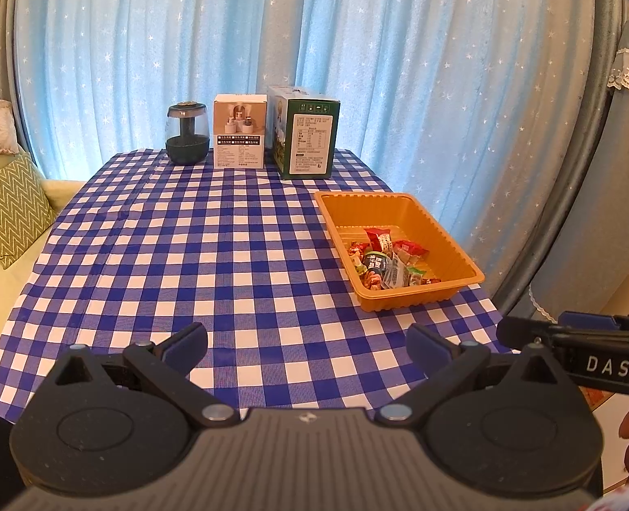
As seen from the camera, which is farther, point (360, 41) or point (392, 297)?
point (360, 41)

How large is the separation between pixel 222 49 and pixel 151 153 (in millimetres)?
427

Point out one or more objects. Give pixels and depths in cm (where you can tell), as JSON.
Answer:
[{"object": "green box", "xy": [307, 134], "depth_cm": 67.5}, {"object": "orange plastic tray", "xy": [458, 263], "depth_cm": 45.8}, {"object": "white box", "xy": [239, 131], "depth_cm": 70.9}, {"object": "dark glass jar", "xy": [186, 133]}]

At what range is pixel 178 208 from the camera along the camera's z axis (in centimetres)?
57.7

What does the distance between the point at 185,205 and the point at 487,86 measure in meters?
1.05

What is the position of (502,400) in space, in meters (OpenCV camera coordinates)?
(0.045, 0.035, 0.057)

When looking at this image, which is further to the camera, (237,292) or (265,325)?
(237,292)

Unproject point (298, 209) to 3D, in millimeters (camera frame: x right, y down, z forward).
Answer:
(-33, -97, 628)

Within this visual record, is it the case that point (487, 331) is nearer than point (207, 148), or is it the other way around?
point (487, 331)

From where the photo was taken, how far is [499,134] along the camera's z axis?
3.168 ft

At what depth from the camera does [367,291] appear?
1.212ft

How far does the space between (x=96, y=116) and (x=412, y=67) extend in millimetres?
1216

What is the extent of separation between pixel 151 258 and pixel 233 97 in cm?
47.5

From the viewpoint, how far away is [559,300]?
965mm

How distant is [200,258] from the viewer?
474 millimetres

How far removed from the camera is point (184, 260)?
1.523 ft

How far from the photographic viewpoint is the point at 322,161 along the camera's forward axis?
2.393ft

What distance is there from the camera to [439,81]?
0.84 m
